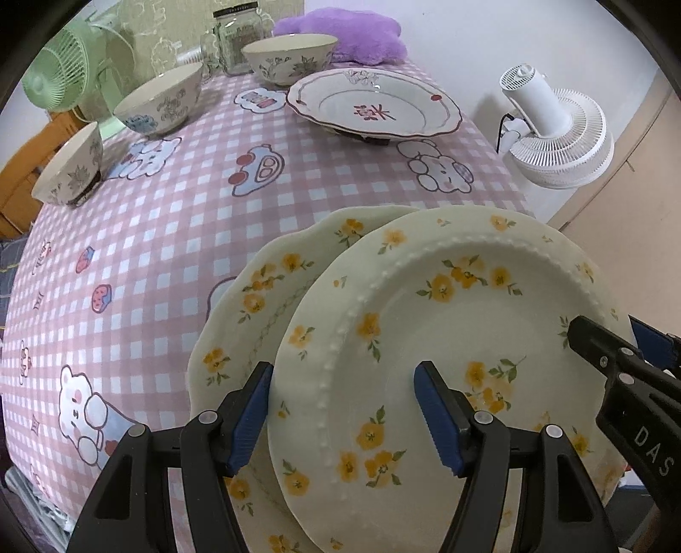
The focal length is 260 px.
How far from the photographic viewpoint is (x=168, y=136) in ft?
0.730

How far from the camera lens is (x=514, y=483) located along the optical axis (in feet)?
0.293

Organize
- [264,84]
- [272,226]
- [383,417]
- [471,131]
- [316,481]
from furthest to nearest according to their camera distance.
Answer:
[264,84] → [471,131] → [272,226] → [383,417] → [316,481]

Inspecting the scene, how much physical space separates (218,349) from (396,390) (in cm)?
8.5

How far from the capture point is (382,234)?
124 millimetres

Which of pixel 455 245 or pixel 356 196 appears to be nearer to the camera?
pixel 455 245

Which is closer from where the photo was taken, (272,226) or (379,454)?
(379,454)

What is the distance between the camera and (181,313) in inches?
5.77

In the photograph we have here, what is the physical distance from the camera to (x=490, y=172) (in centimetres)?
20.8

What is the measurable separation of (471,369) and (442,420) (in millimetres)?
49

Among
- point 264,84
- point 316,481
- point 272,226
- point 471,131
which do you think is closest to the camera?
point 316,481

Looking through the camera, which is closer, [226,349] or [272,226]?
[226,349]

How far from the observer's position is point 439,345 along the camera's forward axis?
0.123 m

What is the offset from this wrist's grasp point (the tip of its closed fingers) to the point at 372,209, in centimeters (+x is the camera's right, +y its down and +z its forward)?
(1.6, -8.3, 0.6)

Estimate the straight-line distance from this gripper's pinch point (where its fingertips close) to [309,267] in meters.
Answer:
0.053

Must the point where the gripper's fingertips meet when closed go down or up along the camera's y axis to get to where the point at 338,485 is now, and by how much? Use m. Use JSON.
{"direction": "down", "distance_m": 0.042}

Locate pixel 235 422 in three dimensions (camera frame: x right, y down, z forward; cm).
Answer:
(-3.6, 4.1, 7.4)

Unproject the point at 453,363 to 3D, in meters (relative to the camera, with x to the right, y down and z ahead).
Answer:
(0.055, 0.033, 0.120)

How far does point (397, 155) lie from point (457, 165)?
0.059m

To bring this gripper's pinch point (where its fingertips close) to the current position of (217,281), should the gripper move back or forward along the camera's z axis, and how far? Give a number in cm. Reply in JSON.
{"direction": "forward", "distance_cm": 2.5}

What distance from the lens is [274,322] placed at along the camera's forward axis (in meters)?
0.128

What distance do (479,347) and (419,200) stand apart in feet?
0.395

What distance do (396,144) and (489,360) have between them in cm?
20.2

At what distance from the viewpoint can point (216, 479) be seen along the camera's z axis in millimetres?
49

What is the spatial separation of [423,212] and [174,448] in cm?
15.0

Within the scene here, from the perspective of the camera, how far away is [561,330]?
0.110 meters

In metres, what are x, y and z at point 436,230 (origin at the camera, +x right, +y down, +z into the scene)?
(0.046, -0.033, 0.121)
